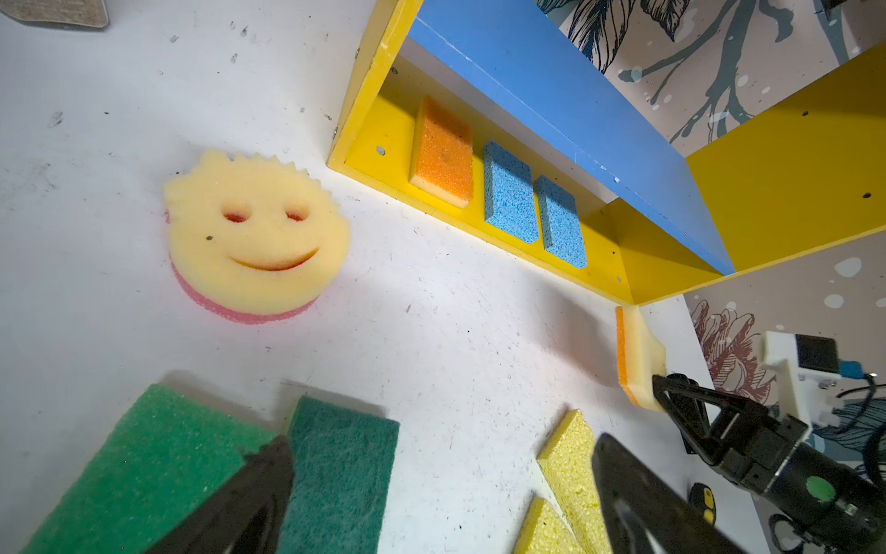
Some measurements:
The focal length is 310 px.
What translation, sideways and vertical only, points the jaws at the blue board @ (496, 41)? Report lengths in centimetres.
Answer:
right 4.6 centimeters, up 12.7 centimeters
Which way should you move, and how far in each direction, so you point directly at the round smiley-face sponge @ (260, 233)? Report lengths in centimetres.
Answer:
left 11.0 centimeters, up 2.0 centimeters
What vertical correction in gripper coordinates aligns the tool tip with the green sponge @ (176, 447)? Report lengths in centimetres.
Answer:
down 5.2 centimeters
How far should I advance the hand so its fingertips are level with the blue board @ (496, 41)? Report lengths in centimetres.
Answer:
22.5 centimeters
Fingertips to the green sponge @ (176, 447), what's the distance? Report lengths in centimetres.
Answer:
14.3 centimeters
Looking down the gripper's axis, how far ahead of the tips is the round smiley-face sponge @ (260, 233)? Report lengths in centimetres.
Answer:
12.2 centimeters
